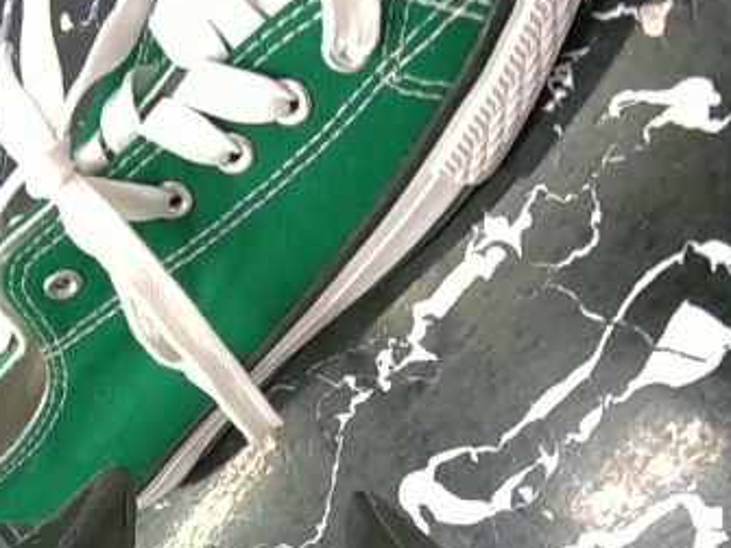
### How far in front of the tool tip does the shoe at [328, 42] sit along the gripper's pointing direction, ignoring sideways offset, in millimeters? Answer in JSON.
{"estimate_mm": 74}

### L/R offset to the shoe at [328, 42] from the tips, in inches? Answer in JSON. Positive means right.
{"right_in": 0.7}

